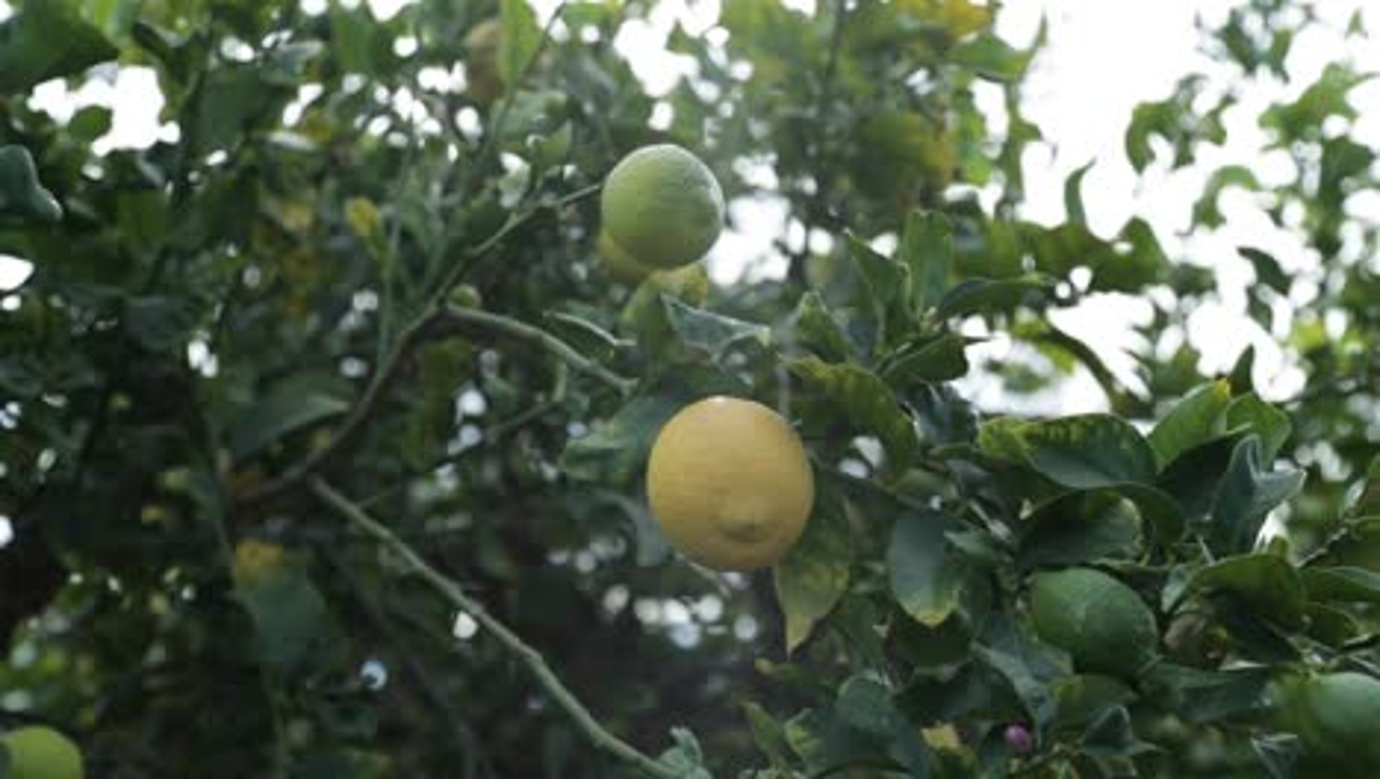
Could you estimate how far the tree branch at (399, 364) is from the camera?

roughly 54.7 inches

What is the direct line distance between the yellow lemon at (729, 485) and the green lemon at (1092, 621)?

roughly 6.5 inches

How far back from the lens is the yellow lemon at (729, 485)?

roughly 43.0 inches

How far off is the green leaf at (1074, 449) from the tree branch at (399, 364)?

roughly 17.8 inches

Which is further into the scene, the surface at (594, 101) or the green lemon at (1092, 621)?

the surface at (594, 101)

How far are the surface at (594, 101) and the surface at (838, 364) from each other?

roughly 16.8 inches

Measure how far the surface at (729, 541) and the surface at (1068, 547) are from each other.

roughly 5.7 inches

